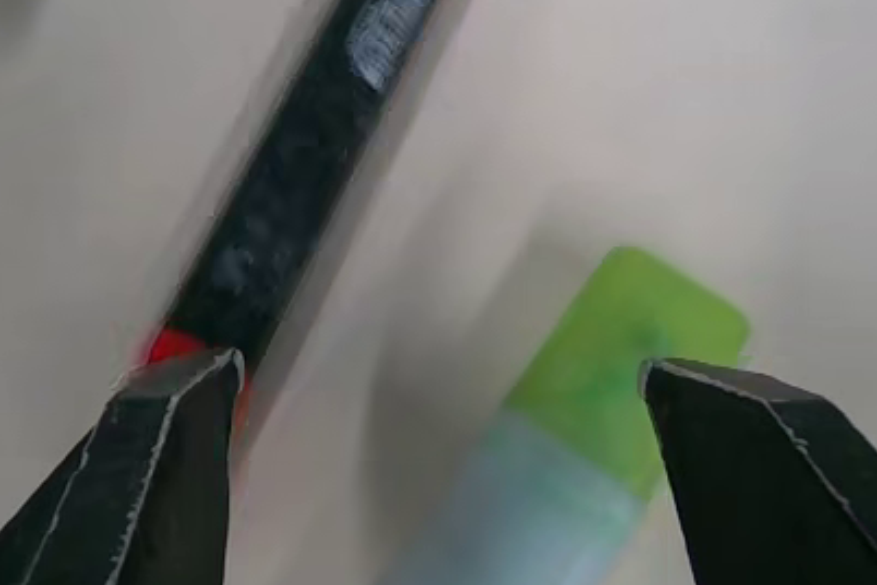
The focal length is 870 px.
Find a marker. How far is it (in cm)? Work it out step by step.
Position in the image: (306, 153)
Endpoints: (271, 115), (359, 159)
Span in the image = sqrt((359 - 271)^2 + (159 - 115)^2) = 98 px
Real span ≈ 1.8 cm
Distance from the camera = focal length * real span / span in the image = 870 * 1.8 / 98 = 16.0 cm
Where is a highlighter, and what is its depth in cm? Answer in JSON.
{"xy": [531, 507], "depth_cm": 14.4}
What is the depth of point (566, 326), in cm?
15.5
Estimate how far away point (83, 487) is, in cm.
6.7
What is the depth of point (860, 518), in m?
0.07
